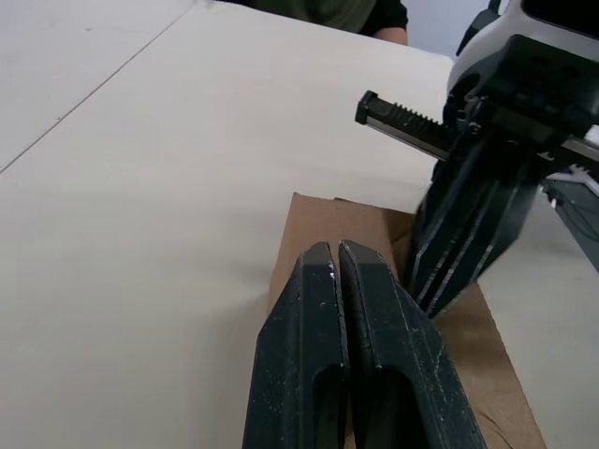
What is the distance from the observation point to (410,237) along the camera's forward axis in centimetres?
11.9

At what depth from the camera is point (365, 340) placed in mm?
60

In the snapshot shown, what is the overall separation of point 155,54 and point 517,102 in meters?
0.349

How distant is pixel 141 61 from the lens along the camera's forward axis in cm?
34.8

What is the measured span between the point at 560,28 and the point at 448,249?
90 mm

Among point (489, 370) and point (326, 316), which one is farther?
point (489, 370)

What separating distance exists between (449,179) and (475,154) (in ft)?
0.040

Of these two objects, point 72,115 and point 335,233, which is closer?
point 335,233

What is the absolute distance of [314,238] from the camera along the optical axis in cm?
11.7

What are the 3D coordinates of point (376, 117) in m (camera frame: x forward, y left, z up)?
(0.155, -0.034, 0.045)

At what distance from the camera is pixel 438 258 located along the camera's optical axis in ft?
0.351

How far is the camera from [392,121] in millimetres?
153

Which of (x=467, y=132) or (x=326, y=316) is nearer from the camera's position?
(x=326, y=316)

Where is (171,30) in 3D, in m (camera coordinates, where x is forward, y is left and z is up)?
(0.407, 0.144, 0.217)

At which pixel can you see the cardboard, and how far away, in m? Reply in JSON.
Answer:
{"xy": [314, 220], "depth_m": 0.126}

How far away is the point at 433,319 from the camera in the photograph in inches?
4.15

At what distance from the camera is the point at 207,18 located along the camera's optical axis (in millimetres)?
450

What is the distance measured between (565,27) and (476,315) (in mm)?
104
